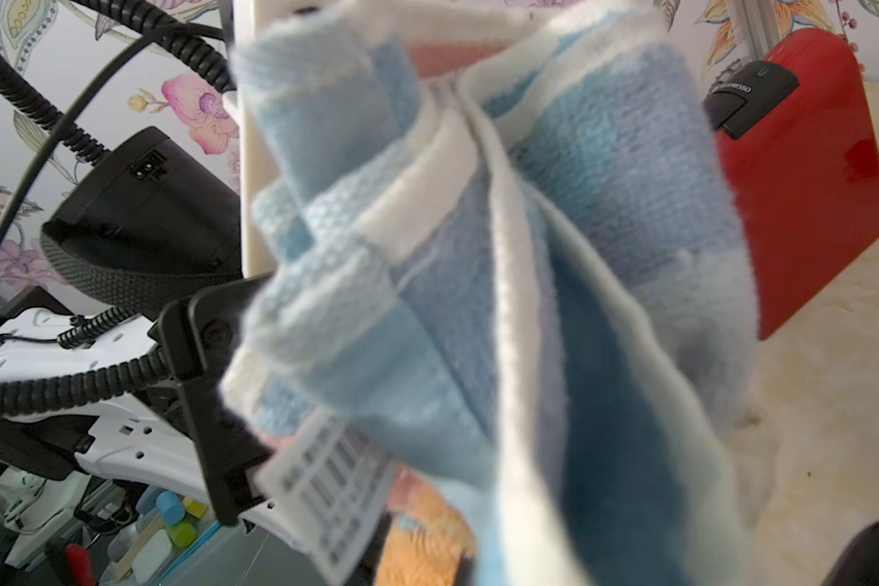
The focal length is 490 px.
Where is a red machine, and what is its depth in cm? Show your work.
Pixel: (792, 122)
Opposite edges: (773, 49), (827, 282)
Apparent span = √((827 - 773)² + (282 - 49)²) = 239 px
Actual span ≈ 21.1 cm
Distance from the camera = focal length × actual span / apparent span = 490 × 21.1 / 239 = 43.3 cm
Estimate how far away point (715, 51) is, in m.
0.77
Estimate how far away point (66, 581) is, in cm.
72.9
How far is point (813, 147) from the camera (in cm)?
42.6
